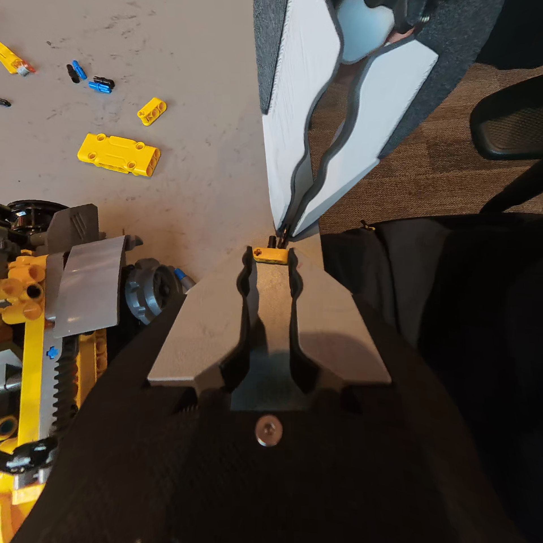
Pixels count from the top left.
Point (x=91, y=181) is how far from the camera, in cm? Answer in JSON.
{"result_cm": 17.3}
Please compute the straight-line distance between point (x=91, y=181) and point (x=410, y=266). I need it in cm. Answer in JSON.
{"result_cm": 30.4}
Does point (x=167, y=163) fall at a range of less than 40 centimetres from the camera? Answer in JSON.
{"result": true}
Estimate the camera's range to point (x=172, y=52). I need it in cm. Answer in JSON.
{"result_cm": 20.0}
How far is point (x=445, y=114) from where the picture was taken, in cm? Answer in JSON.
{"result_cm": 97.0}
